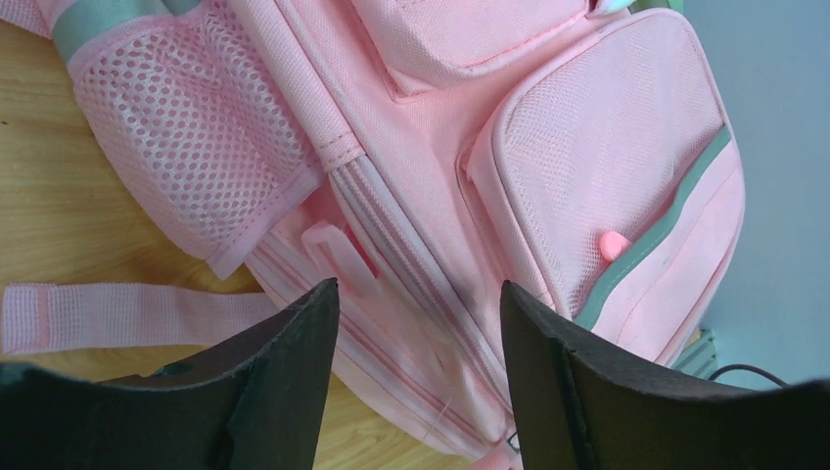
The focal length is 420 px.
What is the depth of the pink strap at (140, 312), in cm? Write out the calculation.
Physical size: about 2.5 cm
Edge pixels: (140, 284), (140, 345)
Apparent size = 345 - 284 = 61 px
Depth = focal length * physical size / apparent size = 420 * 2.5 / 61 = 17.2 cm
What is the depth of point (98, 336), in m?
0.169
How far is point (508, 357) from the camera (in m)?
0.136
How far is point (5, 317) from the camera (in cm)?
15.4
